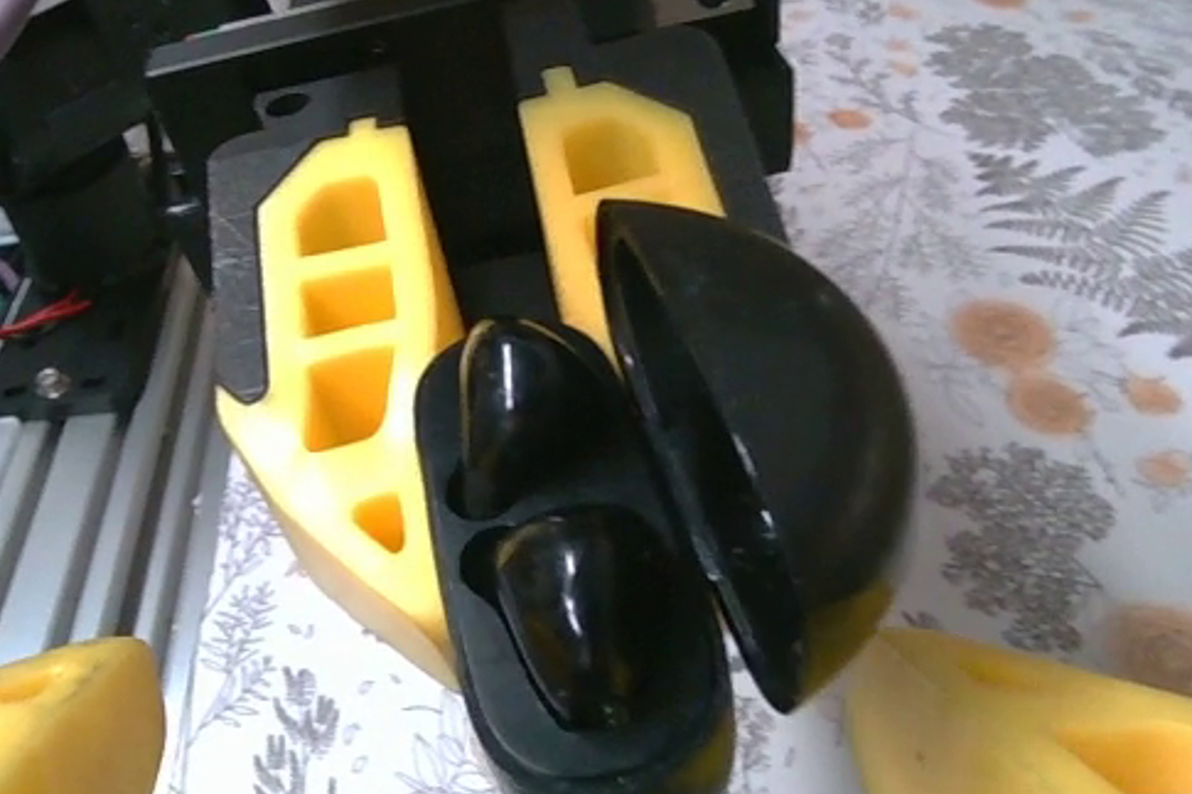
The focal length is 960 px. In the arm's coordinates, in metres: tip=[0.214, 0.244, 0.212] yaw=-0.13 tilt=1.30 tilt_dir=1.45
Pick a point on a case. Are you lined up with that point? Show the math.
Case: pixel (610, 760)
Going straight down, the gripper lands at: (506, 679)
Error right in the picture ≈ 0.008 m
Error up in the picture ≈ -0.017 m
Picture right, in the arm's axes = (cos(yaw), sin(yaw)) = (cos(-0.13), sin(-0.13)) = (0.992, -0.130)
Picture up, in the arm's axes = (-sin(yaw), cos(yaw)) = (0.130, 0.992)
Move = error right × picture right + error up × picture up = 0.008 × (0.992, -0.130) + (-0.017) × (0.130, 0.992) = (0.006, -0.018) m
Goal = tip + move = (0.214, 0.244) + (0.006, -0.018) = (0.220, 0.226) m
Length of the move = √(0.006² + (-0.018)²) = 0.019 m
Lined up (within 0.02 m)? 0.019 < 0.02, so yes
